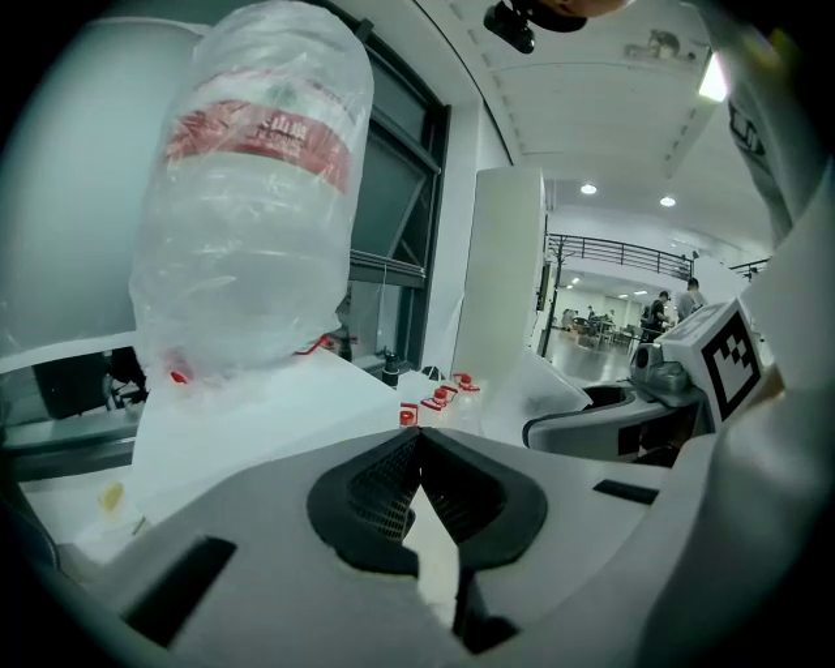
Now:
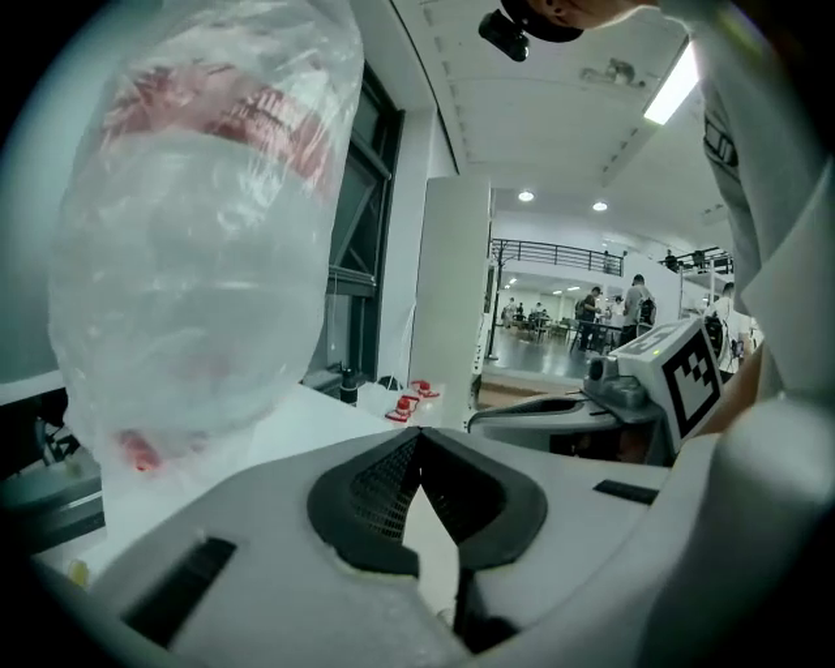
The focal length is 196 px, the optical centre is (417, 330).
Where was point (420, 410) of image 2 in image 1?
[458, 402]
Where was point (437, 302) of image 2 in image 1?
[485, 295]
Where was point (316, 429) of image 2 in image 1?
[324, 381]
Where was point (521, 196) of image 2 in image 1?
[583, 189]
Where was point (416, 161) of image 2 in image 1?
[465, 154]
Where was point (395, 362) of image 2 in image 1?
[440, 352]
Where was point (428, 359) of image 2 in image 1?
[474, 353]
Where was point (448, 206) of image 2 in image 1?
[498, 197]
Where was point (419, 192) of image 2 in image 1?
[469, 185]
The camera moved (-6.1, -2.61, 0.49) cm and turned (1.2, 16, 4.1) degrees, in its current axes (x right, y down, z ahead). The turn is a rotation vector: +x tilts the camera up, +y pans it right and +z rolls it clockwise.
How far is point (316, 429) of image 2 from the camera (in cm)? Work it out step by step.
Match in image 1: (324, 381)
Lens distortion: too large to triangulate
Depth by eye ≈ 17.9 cm
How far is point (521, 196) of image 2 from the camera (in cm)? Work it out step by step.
Match in image 1: (583, 189)
Lens distortion: too large to triangulate
Depth by eye ≈ 468.9 cm
